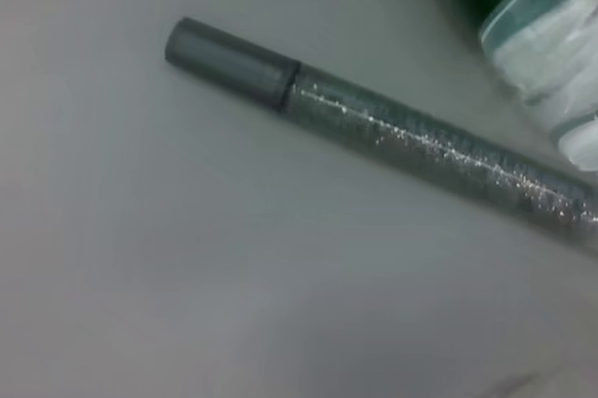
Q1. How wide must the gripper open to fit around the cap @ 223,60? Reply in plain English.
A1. A gripper closing on the cap @ 223,60 needs an opening of about 0.012 meters.

